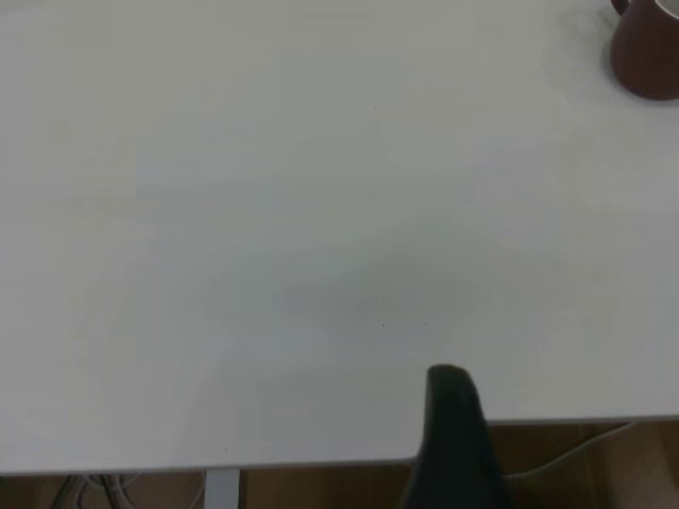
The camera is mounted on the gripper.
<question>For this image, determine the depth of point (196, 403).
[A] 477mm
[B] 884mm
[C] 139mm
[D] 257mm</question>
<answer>A</answer>
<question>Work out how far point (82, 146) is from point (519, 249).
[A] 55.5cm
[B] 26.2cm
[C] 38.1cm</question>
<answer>C</answer>
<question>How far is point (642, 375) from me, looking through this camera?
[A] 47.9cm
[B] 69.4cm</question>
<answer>A</answer>
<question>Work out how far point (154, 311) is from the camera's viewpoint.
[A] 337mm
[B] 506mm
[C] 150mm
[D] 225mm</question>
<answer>B</answer>
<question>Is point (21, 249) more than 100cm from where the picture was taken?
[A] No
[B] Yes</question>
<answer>A</answer>
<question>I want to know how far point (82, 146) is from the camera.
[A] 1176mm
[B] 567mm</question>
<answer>B</answer>
